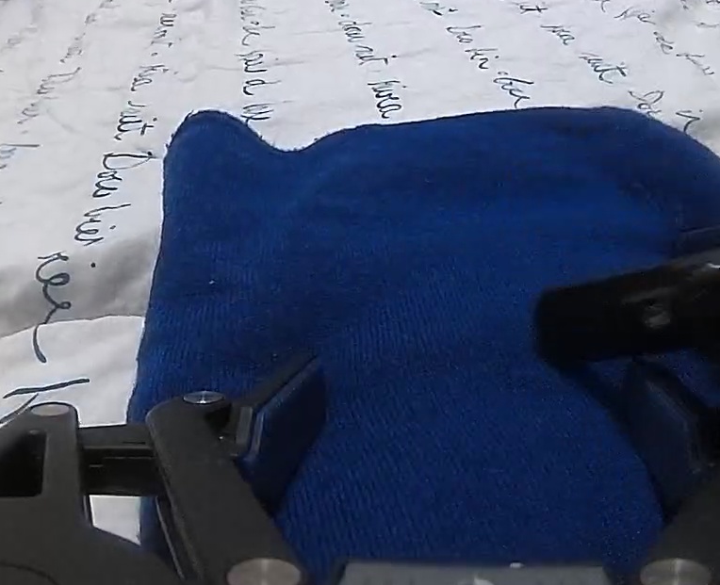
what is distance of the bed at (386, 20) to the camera 46.9 centimeters
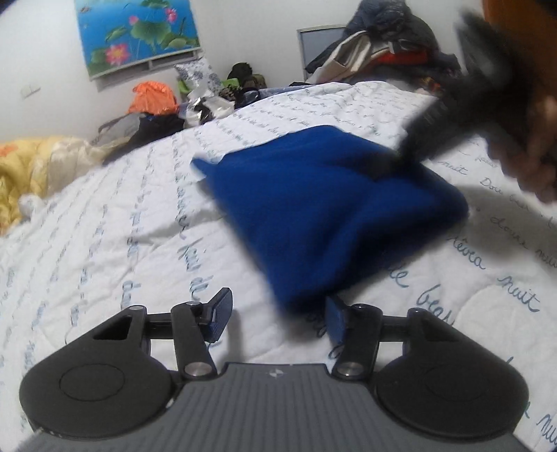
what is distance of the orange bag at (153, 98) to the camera 131.1 centimeters
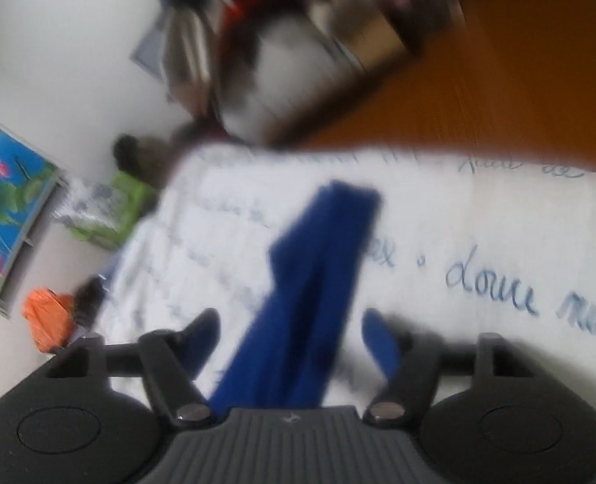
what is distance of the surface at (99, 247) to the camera 218.1 centimeters
